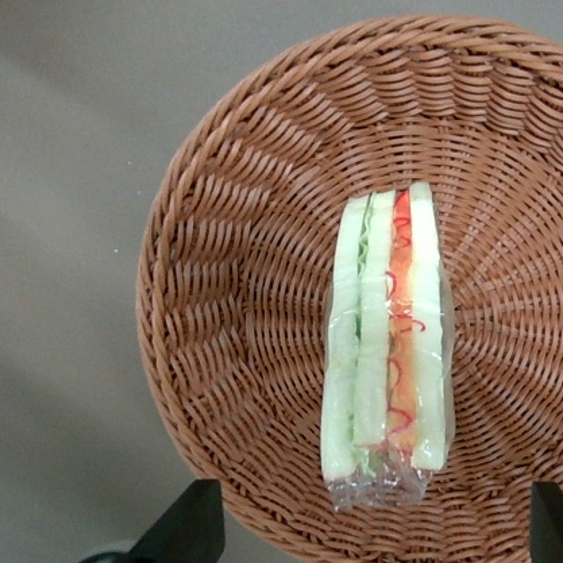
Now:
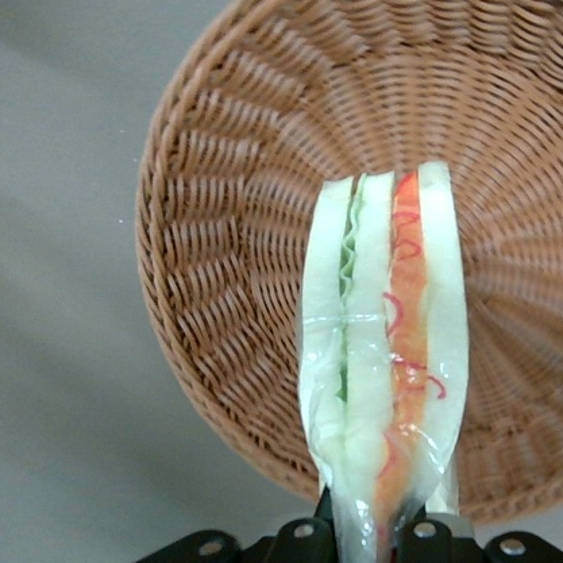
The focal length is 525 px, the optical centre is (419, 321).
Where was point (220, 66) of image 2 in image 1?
[247, 119]
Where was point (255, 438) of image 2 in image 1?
[237, 484]
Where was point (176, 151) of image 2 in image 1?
[191, 194]
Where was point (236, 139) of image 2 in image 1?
[250, 186]
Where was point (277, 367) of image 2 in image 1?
[263, 413]
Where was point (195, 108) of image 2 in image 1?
[215, 156]
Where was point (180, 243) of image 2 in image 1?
[182, 283]
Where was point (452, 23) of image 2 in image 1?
[473, 104]
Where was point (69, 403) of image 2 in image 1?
[32, 430]
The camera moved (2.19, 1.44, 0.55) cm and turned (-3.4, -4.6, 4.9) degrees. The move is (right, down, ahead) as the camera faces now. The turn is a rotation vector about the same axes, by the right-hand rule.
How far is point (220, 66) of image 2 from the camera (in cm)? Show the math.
Match in image 1: (247, 119)
Lens distortion: small
With the camera's turn undone = (247, 119) rotated by (3.4, 4.6, -4.9) degrees = (271, 102)
Parallax in x = 271 − 220 = 51 px
Pixels from centre = 271 − 419 = -148 px
Depth = (focal length × move right − pixels from centre × move ahead) ÷ parallax = (525 × 2.19 − (-148) × 0.55) ÷ 51 = (1149.75 − (-81.4)) ÷ 51 = 1231.15 ÷ 51 = 24.1 cm
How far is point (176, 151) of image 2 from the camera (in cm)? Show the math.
Match in image 1: (191, 194)
Lens distortion: small
With the camera's turn undone = (191, 194) rotated by (3.4, 4.6, -4.9) degrees = (226, 183)
Parallax in x = 226 − 176 = 50 px
Pixels from centre = 226 − 419 = -193 px
Depth = (focal length × move right − pixels from centre × move ahead) ÷ parallax = (525 × 2.19 − (-193) × 0.55) ÷ 50 = (1149.75 − (-106.15)) ÷ 50 = 1255.9 ÷ 50 = 25.1 cm
